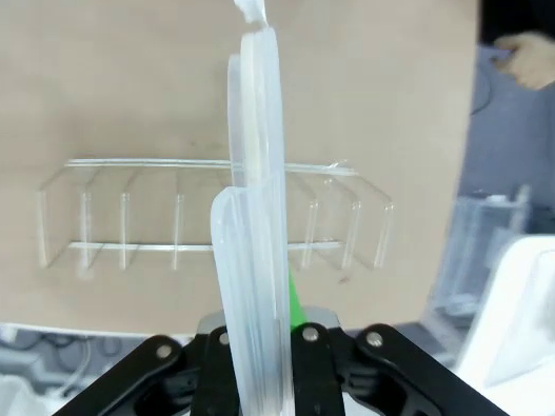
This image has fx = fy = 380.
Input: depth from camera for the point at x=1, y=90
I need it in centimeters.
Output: 30 cm
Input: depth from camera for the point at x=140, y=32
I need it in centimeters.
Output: 33 cm
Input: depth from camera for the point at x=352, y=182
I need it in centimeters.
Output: 43 cm
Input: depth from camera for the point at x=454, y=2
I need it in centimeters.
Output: 39 cm
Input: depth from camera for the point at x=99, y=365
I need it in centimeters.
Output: 143 cm
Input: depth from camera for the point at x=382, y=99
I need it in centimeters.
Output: 41 cm
